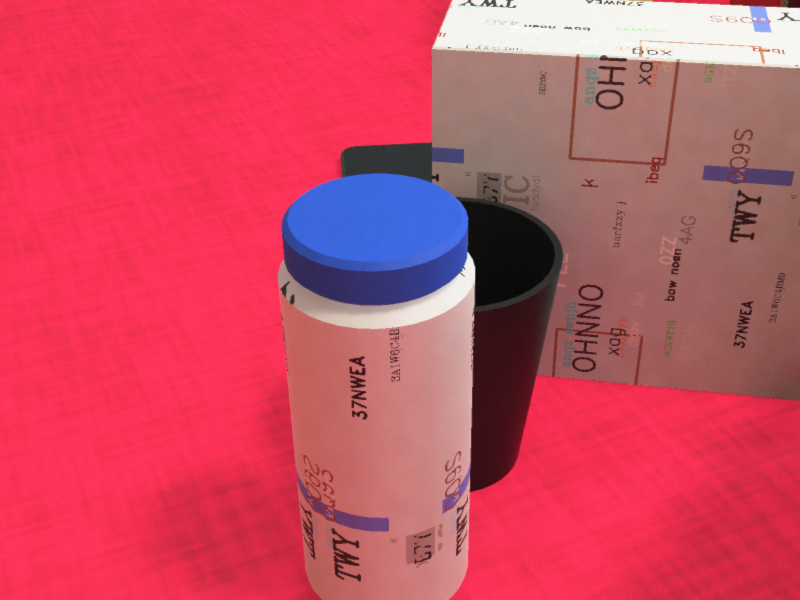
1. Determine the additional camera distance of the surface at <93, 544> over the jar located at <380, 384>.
Approx. 10.2cm.
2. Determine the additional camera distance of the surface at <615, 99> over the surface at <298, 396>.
Approx. 8.0cm.
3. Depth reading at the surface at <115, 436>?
Approx. 48.3cm.
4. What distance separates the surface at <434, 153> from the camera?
Approx. 45.7cm.
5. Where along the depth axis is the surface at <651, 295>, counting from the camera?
Approx. 47.6cm.
